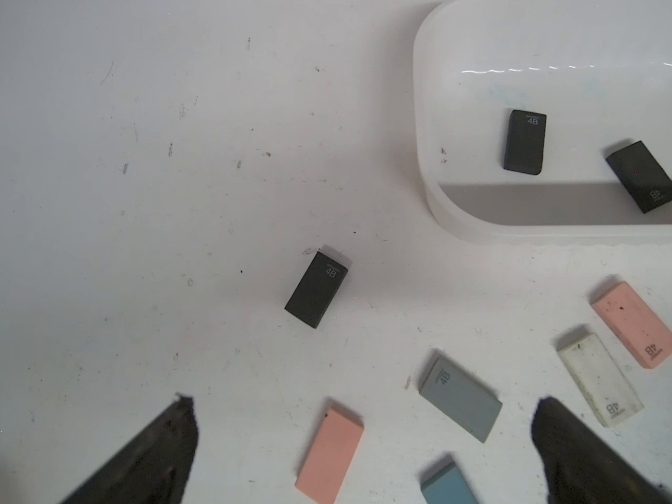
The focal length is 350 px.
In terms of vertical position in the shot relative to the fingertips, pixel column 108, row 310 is further up.
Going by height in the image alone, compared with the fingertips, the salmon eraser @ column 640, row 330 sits higher.
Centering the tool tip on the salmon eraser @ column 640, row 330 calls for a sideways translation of 175 millimeters to the right.
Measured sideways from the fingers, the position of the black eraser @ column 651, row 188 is 203 millimeters to the right.
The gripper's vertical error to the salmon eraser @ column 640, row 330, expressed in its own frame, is 70 millimeters down.
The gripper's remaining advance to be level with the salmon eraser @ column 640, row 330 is 102 millimeters.
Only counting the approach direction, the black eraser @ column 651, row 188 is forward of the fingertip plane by 162 millimeters.
